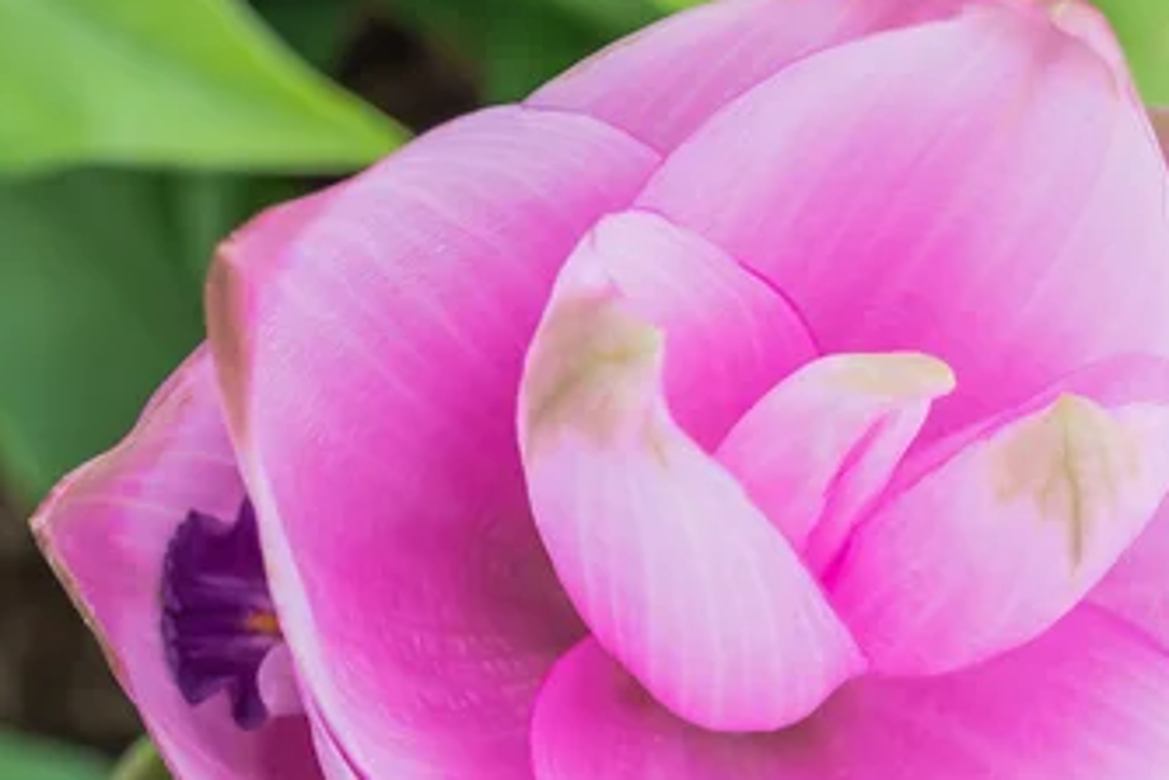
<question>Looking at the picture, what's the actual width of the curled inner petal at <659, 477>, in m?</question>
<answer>0.016m.</answer>
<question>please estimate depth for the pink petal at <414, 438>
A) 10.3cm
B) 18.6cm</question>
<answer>B</answer>
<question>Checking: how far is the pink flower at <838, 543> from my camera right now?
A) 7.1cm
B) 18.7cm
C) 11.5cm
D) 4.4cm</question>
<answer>B</answer>
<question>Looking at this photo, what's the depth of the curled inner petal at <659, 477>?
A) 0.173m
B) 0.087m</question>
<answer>A</answer>
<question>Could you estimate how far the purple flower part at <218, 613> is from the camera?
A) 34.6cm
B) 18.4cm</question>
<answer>B</answer>
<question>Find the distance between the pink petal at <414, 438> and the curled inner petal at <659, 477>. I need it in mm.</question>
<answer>18mm.</answer>
